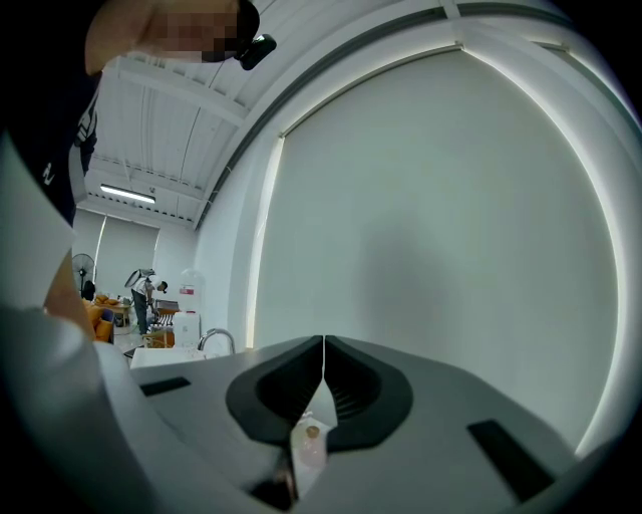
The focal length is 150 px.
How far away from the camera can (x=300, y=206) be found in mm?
763

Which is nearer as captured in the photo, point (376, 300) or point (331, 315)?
point (376, 300)

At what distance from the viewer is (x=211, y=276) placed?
1185mm

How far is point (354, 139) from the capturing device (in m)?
0.616

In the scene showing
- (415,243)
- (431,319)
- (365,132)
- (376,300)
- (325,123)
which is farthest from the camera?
(325,123)

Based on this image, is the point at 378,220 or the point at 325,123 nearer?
the point at 378,220

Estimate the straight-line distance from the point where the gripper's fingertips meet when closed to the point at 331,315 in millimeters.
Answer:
436

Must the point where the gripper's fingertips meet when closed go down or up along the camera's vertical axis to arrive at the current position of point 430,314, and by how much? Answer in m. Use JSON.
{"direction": "down", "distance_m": 0.093}

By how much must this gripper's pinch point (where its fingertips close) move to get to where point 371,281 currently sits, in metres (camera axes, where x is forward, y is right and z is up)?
(0.341, 0.159, -0.021)

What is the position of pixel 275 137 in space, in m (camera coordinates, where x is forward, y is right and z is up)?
(1.132, -0.422, 1.092)

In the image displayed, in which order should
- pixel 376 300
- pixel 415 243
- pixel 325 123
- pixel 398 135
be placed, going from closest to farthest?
pixel 415 243, pixel 376 300, pixel 398 135, pixel 325 123

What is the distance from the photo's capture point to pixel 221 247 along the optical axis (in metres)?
1.076

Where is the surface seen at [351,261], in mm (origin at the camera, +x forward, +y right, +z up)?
(508, 101, -14)

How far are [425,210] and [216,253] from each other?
1.473 m

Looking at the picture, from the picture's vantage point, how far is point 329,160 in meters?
0.696

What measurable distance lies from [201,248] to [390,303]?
289.3cm

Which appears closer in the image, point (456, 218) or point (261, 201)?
point (456, 218)

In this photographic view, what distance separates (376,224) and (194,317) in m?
2.003

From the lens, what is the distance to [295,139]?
1.026 metres

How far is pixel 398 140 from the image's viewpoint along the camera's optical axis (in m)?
0.467

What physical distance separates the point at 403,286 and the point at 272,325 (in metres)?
0.644

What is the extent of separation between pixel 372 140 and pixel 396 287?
616 mm

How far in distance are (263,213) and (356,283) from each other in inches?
32.66

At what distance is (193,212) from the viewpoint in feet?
9.774

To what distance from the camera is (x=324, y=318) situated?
52.9cm

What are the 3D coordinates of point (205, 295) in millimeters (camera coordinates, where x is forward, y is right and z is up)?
(1323, -1211, -398)

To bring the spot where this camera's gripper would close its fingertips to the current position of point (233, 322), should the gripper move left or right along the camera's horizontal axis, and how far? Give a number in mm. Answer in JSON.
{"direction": "left", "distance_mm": 507}
